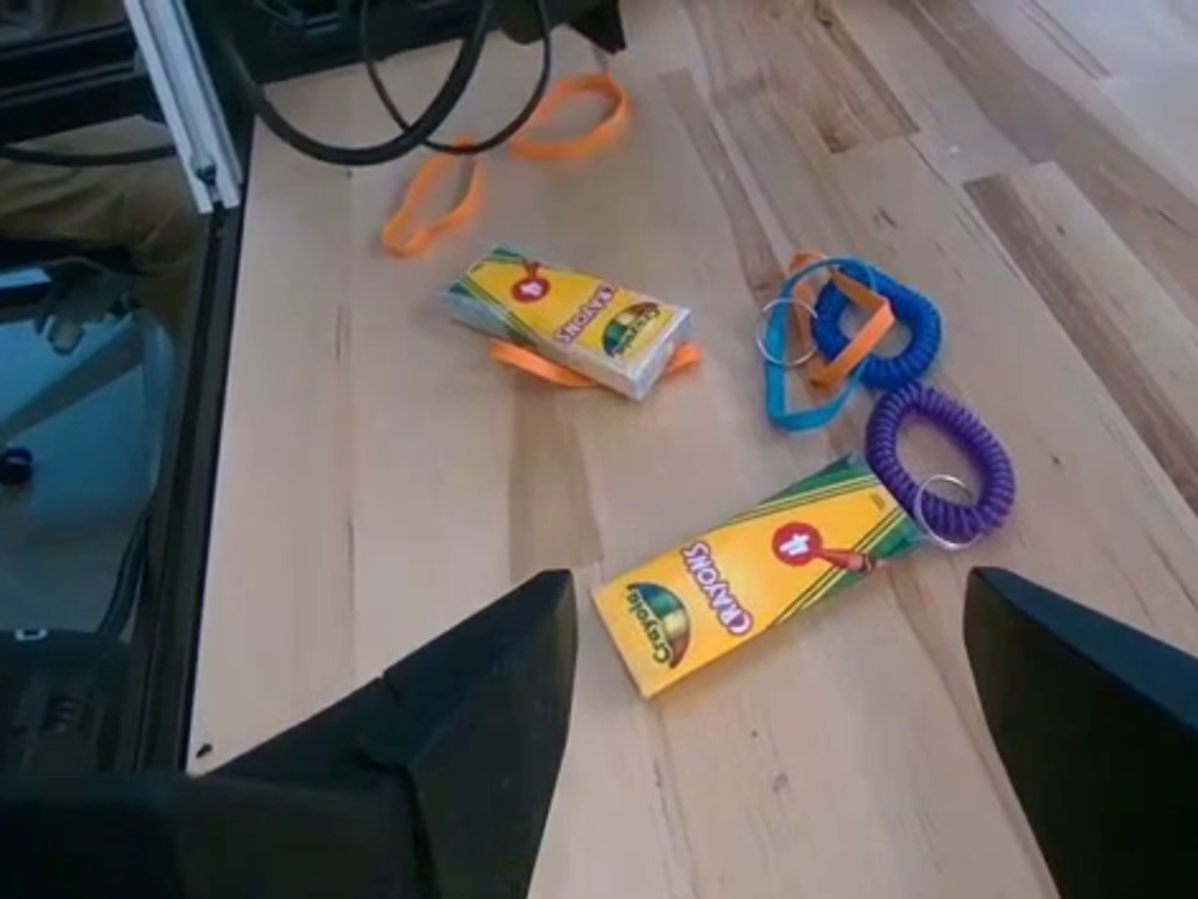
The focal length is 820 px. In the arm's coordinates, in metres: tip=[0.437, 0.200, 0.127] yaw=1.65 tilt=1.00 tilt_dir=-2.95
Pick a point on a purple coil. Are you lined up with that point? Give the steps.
Purple coil: pixel (940, 466)
Going straight down, the gripper lands at: (835, 819)
Error right in the image ≈ 0.044 m
Error up in the image ≈ 0.109 m
Image right, in the arm's axes = (cos(yaw), sin(yaw)) = (cos(1.65), sin(1.65)) = (-0.079, 0.997)
Image up, in the arm's axes = (-sin(yaw), cos(yaw)) = (-0.997, -0.079)
Move = error right × image right + error up × image up = 0.044 × (-0.079, 0.997) + 0.109 × (-0.997, -0.079) = (-0.112, 0.035) m
Target = tip + move = (0.437, 0.200) + (-0.112, 0.035) = (0.325, 0.235) m
Length of the move = √((-0.112)² + 0.035²) = 0.117 m
Lined up (within 0.02 m)? 0.117 ≥ 0.02, so no
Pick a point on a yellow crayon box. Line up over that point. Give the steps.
Yellow crayon box: pixel (755, 577)
Going straight down, the gripper lands at: (835, 819)
Error right in the image ≈ -0.018 m
Error up in the image ≈ 0.066 m
Image right, in the arm's axes = (cos(yaw), sin(yaw)) = (cos(1.65), sin(1.65)) = (-0.079, 0.997)
Image up, in the arm's axes = (-sin(yaw), cos(yaw)) = (-0.997, -0.079)
Move = error right × image right + error up × image up = -0.018 × (-0.079, 0.997) + 0.066 × (-0.997, -0.079) = (-0.064, -0.023) m
Target = tip + move = (0.437, 0.200) + (-0.064, -0.023) = (0.373, 0.177) m
Length of the move = √((-0.064)² + (-0.023)²) = 0.068 m
Lined up to begin with (within 0.02 m)? 0.068 ≥ 0.02, so no
